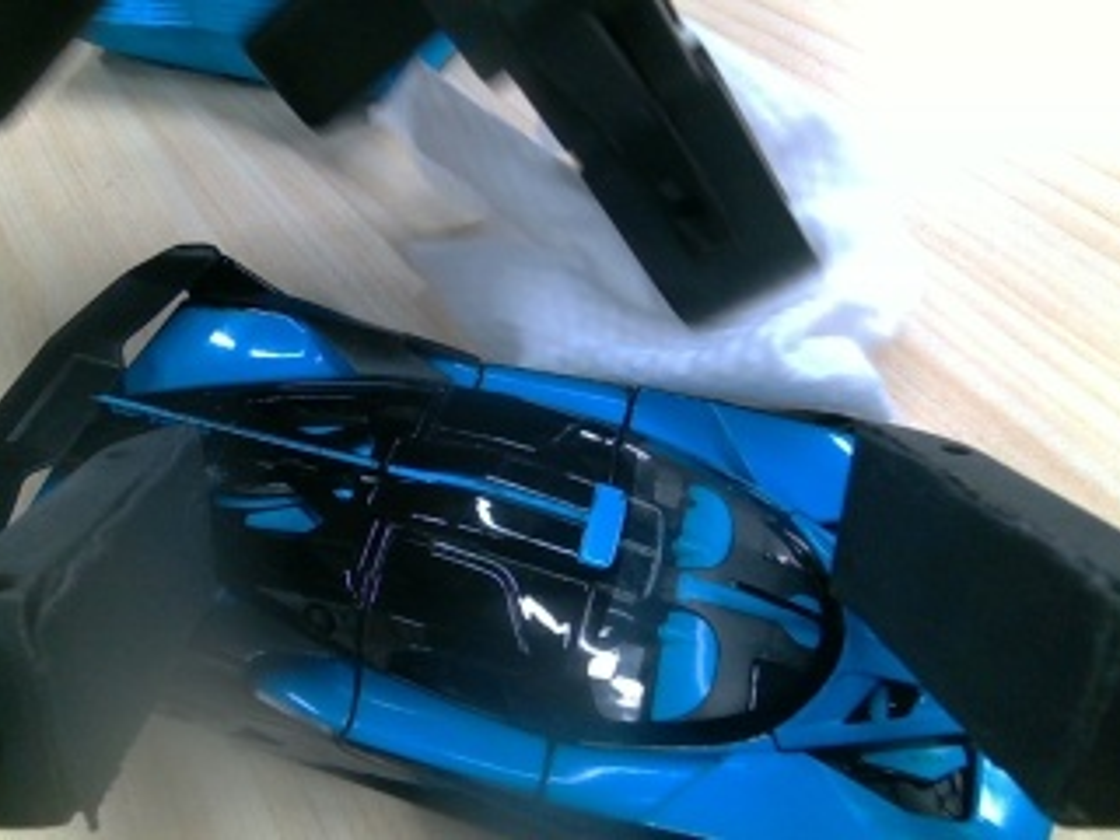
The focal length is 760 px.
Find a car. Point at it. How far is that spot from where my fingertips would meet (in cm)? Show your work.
Where the fingertips would meet: at (517, 463), depth ≈ 11.2 cm
Car: at (526, 621), depth ≈ 9.1 cm
Ahead = object depth - fingertip depth = 9.1 - 11.2 = -2.1 cm
Right of the fingertips ≈ 0.0 cm
Down from the fingertips ≈ 1.8 cm
Straight-line distance = sqrt(ahead^2 + right^2 + down^2) = sqrt((-2.1)^2 + 0.0^2 + 1.8^2) = 2.8 cm
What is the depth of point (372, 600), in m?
0.093
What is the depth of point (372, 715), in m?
0.093
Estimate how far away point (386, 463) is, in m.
0.100
